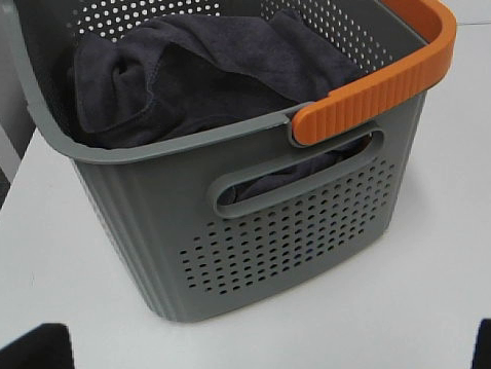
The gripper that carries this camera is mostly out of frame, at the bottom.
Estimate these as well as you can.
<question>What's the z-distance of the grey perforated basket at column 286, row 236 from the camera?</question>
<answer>0.359m</answer>
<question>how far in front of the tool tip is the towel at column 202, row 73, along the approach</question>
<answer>0.347m</answer>
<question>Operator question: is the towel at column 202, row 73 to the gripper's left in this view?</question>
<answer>yes</answer>
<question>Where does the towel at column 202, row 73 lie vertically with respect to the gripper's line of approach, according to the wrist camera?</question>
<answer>up by 0.039m</answer>
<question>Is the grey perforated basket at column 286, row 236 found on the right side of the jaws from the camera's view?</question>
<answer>yes</answer>
